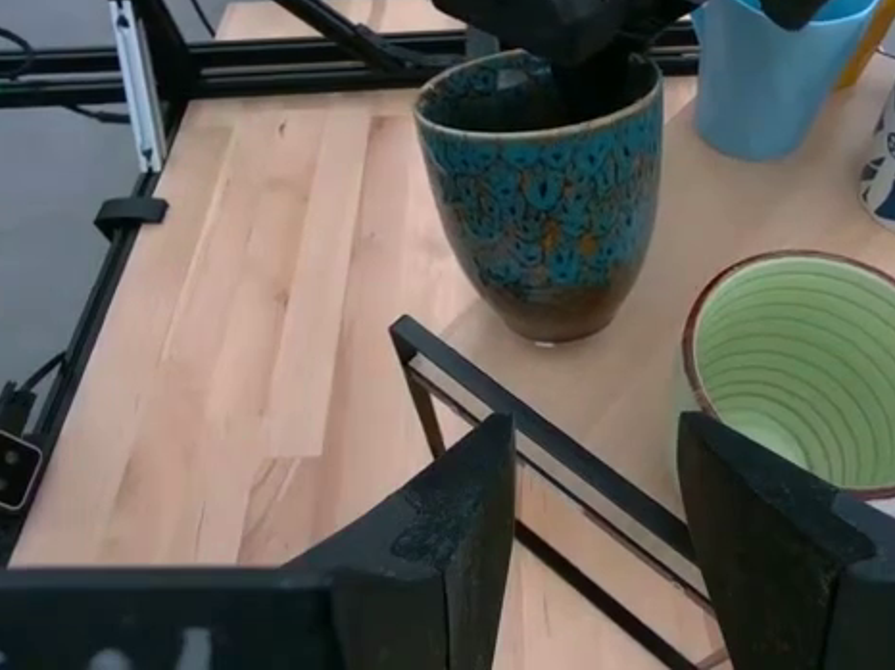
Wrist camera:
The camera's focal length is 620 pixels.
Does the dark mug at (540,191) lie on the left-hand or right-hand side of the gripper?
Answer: Left.
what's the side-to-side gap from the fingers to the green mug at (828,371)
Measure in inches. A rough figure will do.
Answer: 4 inches to the right.
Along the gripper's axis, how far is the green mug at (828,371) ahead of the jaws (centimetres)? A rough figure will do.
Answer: 12 centimetres.
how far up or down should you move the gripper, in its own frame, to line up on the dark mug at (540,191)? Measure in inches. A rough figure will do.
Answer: 1 inch up.
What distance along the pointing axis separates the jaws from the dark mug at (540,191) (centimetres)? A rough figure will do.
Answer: 12 centimetres.
